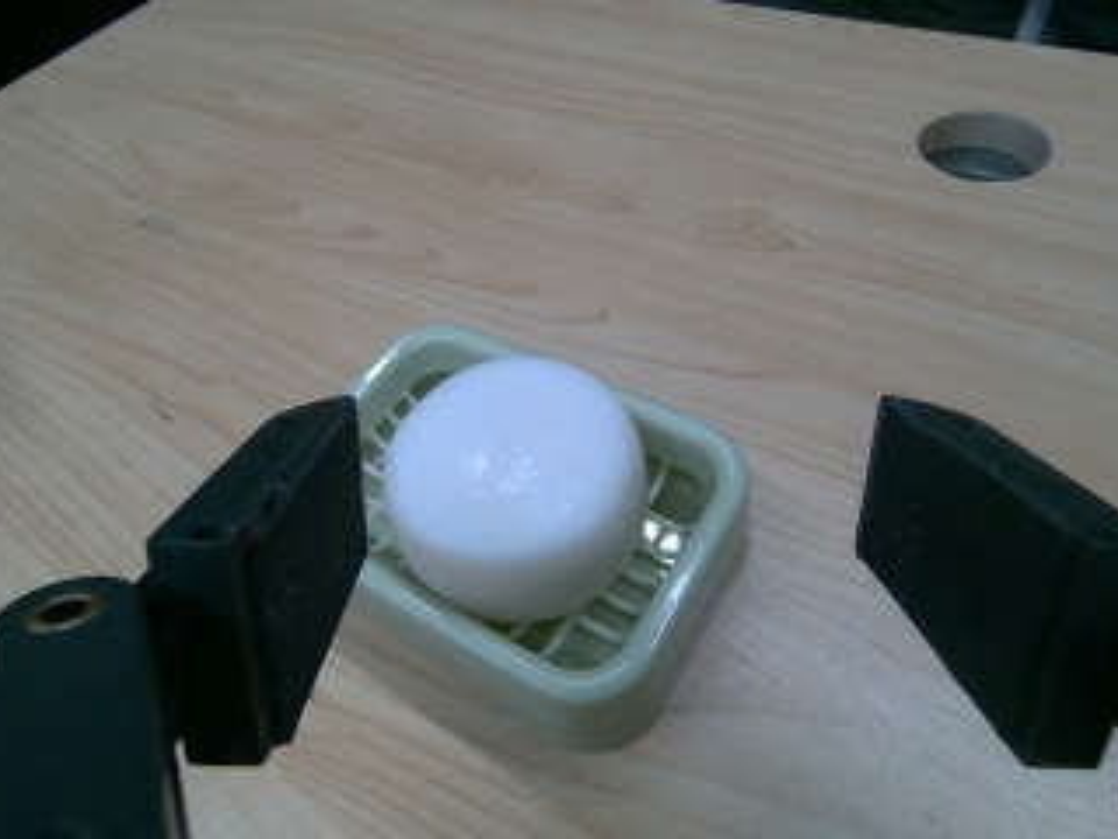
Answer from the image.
- object width the soap (millimeters): 66
- distance camera to the soap (millimeters): 179
